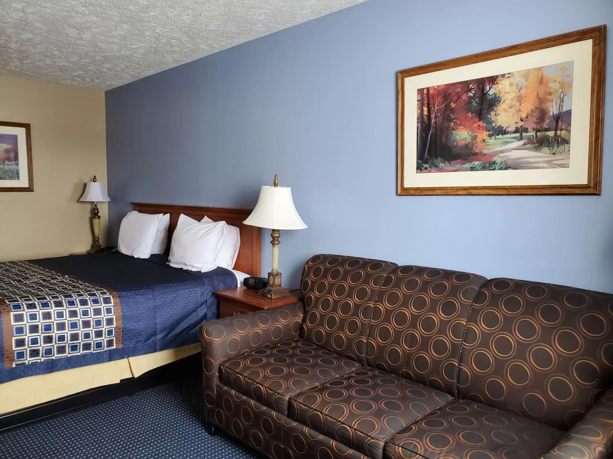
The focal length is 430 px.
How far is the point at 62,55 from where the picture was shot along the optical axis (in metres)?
3.55

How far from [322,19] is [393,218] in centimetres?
134

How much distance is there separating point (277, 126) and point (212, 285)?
1195 mm

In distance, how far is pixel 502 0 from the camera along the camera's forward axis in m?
2.00

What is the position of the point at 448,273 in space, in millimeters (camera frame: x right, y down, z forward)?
(685, 211, 2094)

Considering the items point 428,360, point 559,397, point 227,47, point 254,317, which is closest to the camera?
point 559,397

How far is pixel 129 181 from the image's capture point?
468cm

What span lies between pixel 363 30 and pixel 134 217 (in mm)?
2648

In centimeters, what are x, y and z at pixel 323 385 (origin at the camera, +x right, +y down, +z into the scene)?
(7, 67, 187)

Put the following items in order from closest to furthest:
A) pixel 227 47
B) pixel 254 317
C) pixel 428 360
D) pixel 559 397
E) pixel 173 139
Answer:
pixel 559 397, pixel 428 360, pixel 254 317, pixel 227 47, pixel 173 139

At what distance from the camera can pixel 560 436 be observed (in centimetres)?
147

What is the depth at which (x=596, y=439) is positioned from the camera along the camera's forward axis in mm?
1175

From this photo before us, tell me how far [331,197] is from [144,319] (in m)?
1.37

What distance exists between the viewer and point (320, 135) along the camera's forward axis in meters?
2.79

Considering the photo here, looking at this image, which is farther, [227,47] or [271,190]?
[227,47]

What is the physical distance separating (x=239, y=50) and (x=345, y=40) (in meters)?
1.03

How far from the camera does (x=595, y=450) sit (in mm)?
1144

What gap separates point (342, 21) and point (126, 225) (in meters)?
2.64

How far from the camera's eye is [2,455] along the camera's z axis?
2.08 meters

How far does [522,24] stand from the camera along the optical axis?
195 centimetres

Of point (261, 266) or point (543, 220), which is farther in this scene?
point (261, 266)

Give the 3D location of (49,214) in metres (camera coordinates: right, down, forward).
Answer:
(-2.76, -0.16, 4.68)

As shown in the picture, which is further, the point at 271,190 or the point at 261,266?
the point at 261,266
